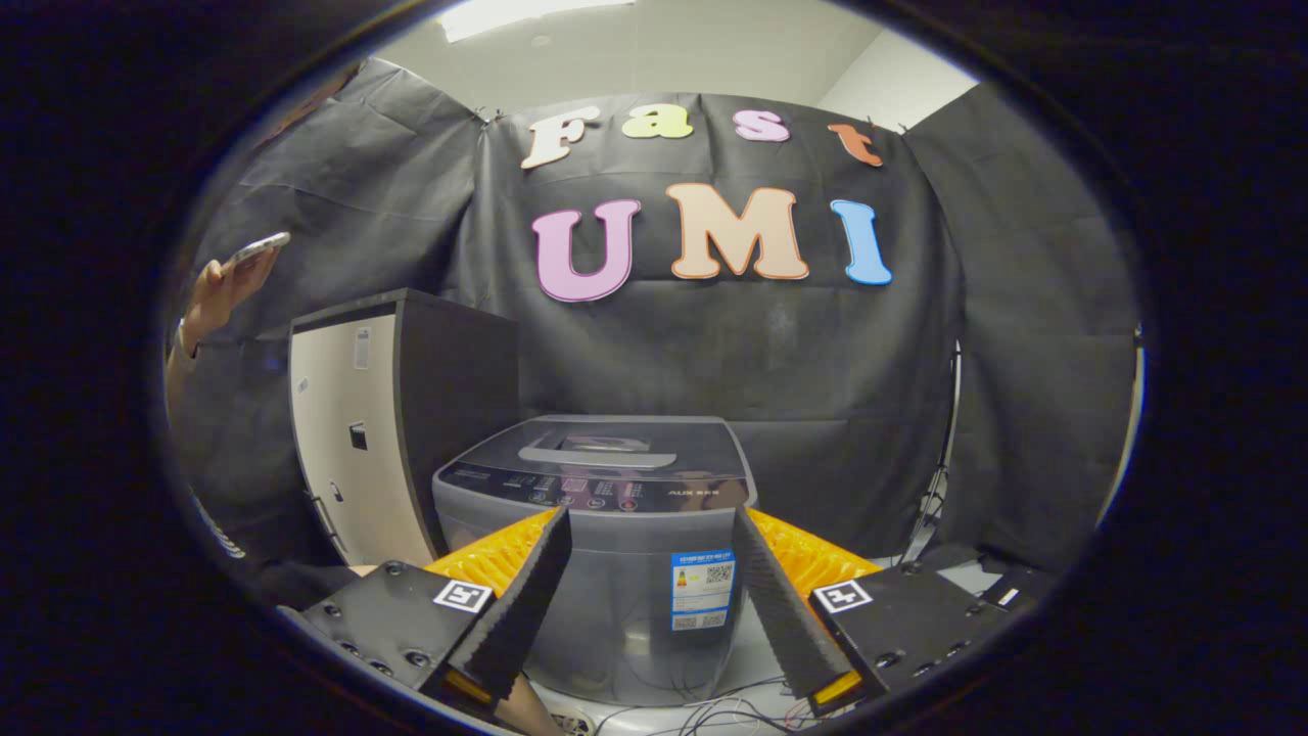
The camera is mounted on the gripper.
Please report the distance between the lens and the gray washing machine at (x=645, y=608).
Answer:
29 cm.
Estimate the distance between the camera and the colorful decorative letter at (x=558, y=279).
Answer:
78 cm.
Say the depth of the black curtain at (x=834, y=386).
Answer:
72 cm.
